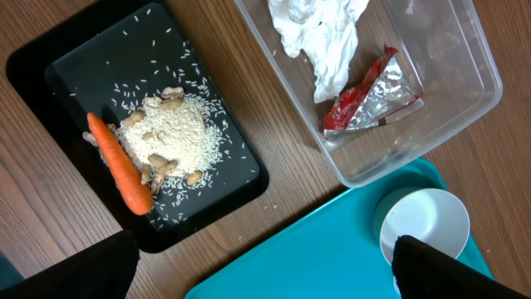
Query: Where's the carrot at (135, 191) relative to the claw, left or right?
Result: Aligning the TCP with the carrot at (135, 191) requires a shift to the left.
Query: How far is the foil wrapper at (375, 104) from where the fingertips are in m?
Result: Straight-line range from the fingertips to the foil wrapper at (375, 104): 0.266 m.
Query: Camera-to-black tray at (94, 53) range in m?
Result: Seen from the camera, the black tray at (94, 53) lies at a depth of 0.315 m.
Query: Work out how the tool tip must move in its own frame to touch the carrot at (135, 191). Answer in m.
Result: The TCP reaches the carrot at (135, 191) after a tool-frame translation of 0.158 m to the left, 0.115 m down and 0.198 m forward.
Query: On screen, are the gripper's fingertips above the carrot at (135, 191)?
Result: No.
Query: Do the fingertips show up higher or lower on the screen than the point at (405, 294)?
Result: The fingertips are higher in the photo.
